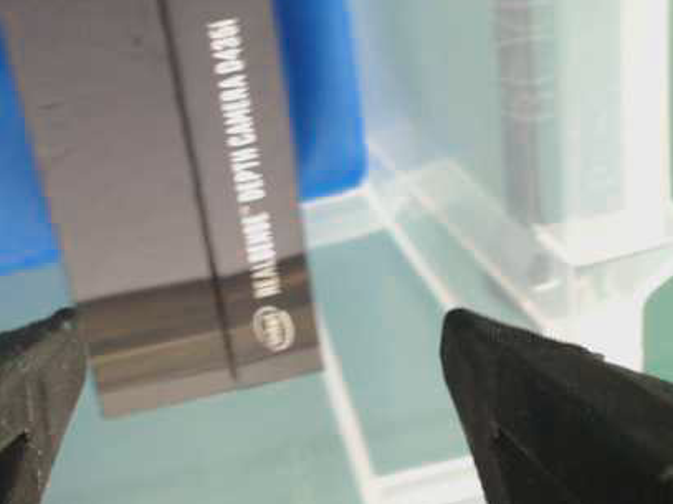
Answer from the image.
box visible? Yes
I want to know how far the surface at column 422, row 195 is from the camera. Approximately 291 mm
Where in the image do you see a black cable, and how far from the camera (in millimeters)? Not in the image
